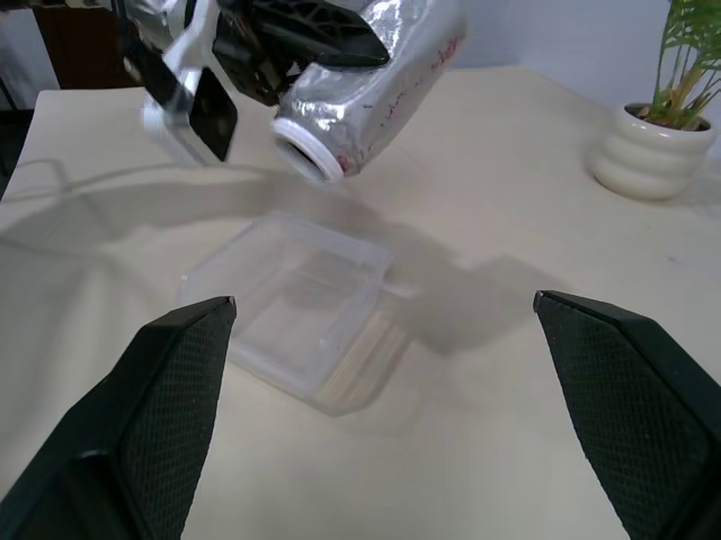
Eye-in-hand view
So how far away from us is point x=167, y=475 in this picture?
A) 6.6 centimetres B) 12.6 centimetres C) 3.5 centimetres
A) 6.6 centimetres
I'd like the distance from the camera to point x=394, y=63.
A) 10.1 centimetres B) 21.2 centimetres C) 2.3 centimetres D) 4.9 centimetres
B) 21.2 centimetres
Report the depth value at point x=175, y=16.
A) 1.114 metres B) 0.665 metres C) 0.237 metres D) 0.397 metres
C) 0.237 metres
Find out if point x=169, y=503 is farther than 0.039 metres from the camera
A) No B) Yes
B) Yes
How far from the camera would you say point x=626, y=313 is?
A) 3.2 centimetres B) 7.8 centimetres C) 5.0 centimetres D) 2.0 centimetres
B) 7.8 centimetres
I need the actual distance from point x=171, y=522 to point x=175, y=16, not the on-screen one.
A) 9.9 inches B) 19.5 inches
A) 9.9 inches
